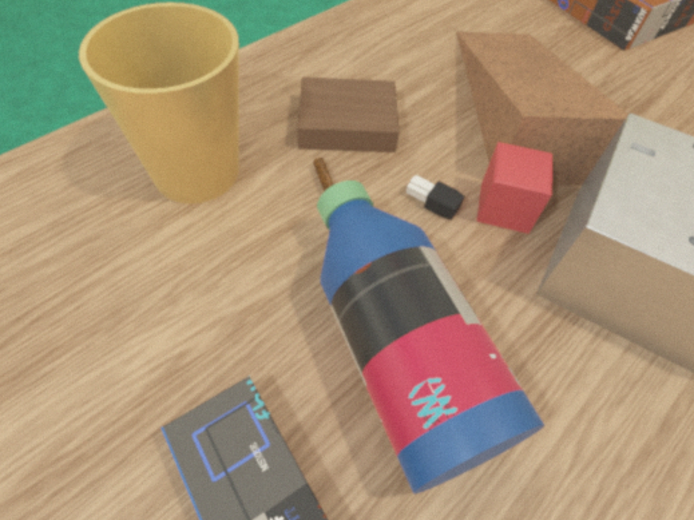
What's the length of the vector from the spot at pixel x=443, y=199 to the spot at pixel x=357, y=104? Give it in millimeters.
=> Approximately 96 mm
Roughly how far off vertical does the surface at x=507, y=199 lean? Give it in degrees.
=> Approximately 0°
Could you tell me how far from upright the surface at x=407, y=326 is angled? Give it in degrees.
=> Approximately 69°
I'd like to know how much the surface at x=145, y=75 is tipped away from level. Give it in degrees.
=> Approximately 83°
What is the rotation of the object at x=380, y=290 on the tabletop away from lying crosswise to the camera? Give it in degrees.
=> Approximately 67°
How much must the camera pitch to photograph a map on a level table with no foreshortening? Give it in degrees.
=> Approximately 32°
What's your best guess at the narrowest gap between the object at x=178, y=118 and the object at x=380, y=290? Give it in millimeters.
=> Approximately 65 mm
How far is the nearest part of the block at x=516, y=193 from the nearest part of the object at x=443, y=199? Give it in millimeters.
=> Approximately 11 mm
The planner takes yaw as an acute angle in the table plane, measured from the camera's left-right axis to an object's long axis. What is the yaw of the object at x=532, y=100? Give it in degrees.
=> Approximately 89°
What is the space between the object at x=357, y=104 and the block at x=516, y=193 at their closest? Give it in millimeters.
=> Approximately 63 mm
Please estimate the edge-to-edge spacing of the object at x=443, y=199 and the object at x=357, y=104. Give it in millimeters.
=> Approximately 32 mm
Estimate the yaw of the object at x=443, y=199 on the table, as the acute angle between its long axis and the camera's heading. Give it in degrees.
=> Approximately 61°
